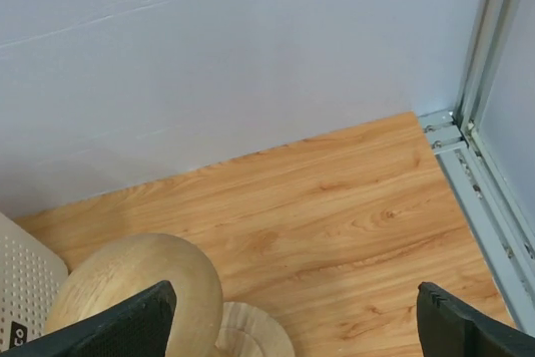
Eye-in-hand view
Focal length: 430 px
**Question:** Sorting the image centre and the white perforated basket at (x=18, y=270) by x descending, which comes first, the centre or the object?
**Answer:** the centre

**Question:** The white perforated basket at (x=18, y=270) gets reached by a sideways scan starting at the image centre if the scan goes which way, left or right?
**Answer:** left

